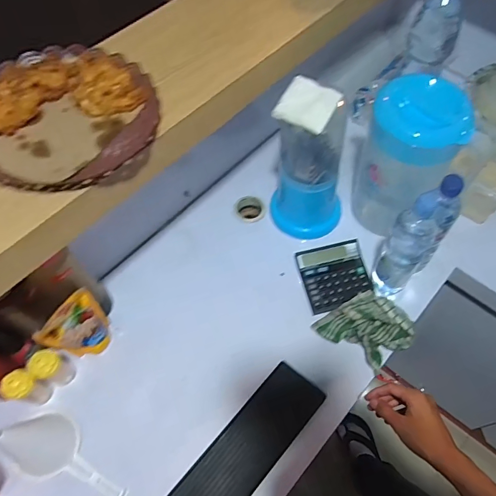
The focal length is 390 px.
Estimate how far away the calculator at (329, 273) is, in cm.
75.0
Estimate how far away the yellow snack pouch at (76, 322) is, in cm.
64.5
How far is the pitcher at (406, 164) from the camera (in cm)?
70.6
